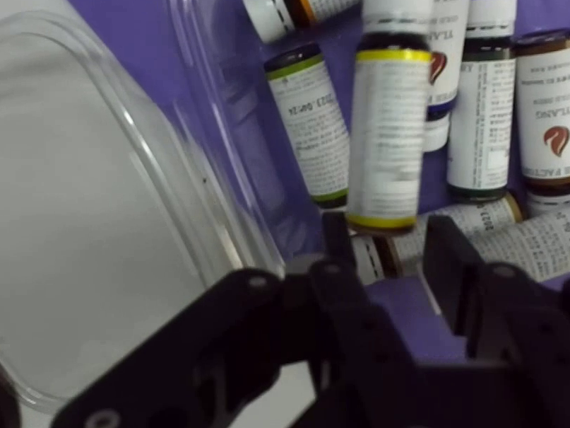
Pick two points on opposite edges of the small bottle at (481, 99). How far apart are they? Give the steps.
Actual span ≈ 2.1 cm
Opposite edges: (458, 98), (513, 101)
Span in pixels = √((513 − 458)² + (101 − 98)²) = 55 px
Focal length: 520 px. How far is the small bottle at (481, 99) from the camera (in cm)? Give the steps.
Distance from the camera = focal length × actual span / span in pixels = 520 × 2.1 / 55 = 19.9 cm
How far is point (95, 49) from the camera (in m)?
0.21
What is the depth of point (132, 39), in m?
0.21
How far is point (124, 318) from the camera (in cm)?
25.1
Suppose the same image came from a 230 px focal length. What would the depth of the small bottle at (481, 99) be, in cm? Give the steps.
Distance from the camera = focal length × actual span / span in pixels = 230 × 2.1 / 55 = 8.8 cm
